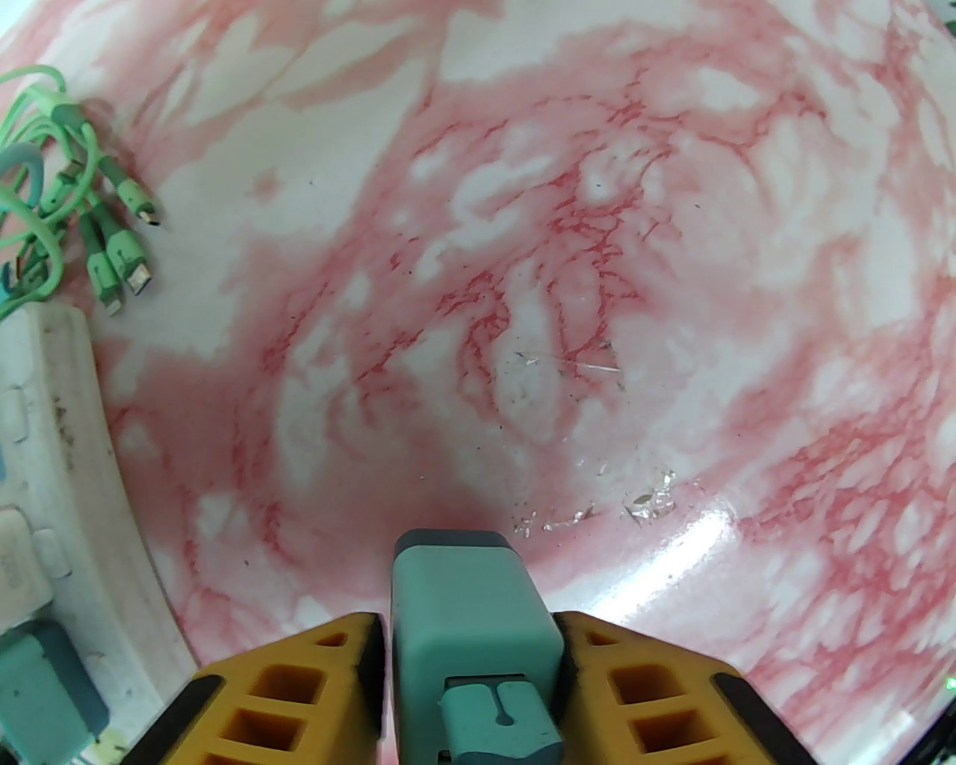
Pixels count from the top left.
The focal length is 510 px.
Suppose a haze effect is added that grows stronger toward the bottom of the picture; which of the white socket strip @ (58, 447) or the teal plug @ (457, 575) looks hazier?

The teal plug.

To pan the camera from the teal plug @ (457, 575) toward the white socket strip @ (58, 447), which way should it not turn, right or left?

Right.

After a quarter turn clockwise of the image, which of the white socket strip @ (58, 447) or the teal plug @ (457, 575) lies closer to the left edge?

The teal plug.

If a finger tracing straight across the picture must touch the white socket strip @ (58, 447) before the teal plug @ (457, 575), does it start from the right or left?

Left.

